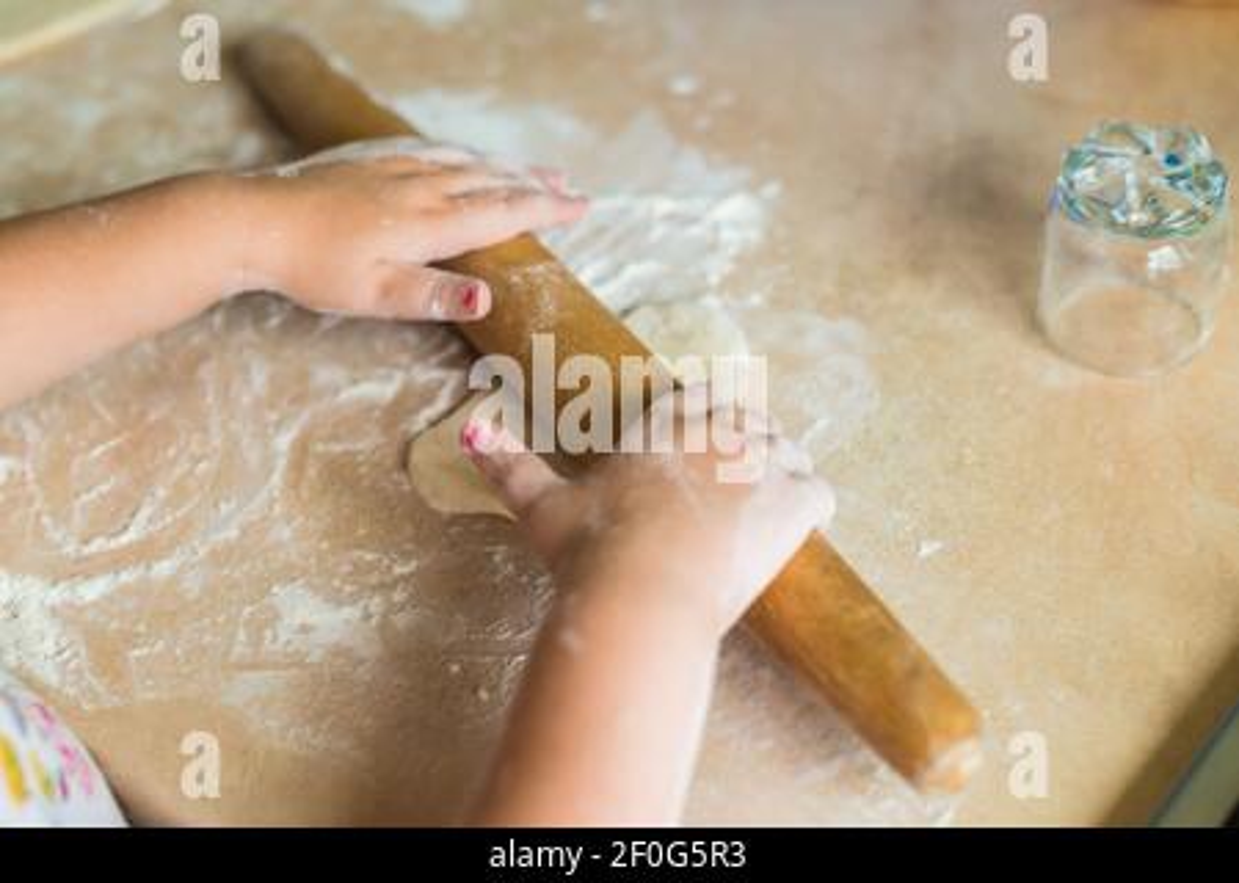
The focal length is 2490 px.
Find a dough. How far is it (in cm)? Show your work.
Pixel: (647, 324)
Opposite edges: (415, 487), (727, 313)
Apparent span = √((727 − 415)² + (487 − 313)²) = 357 px
Physical span ≈ 14.0 cm
Depth = focal length × physical span ÷ apparent span = 2490 × 14.0 ÷ 357 = 97.6 cm
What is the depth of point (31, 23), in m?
1.19
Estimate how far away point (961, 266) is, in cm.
103.6
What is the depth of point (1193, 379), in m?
0.98
